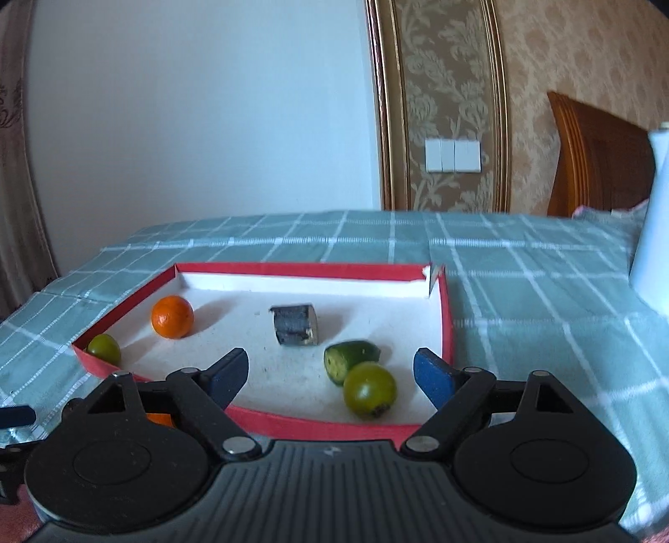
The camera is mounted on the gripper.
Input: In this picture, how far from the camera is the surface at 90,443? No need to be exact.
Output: The surface at 90,443 sits about 4 centimeters away.
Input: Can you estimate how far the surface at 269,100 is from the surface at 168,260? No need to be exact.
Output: roughly 56 centimeters
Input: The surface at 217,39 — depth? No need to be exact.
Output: 66 centimeters, roughly.
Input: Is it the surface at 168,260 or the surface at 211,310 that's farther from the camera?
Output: The farther one is the surface at 168,260.
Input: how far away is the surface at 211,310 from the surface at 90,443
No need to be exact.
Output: The distance is about 29 centimeters.
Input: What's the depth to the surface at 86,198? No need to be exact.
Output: Its depth is about 82 centimeters.
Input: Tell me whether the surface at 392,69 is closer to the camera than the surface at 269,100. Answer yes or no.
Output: Yes
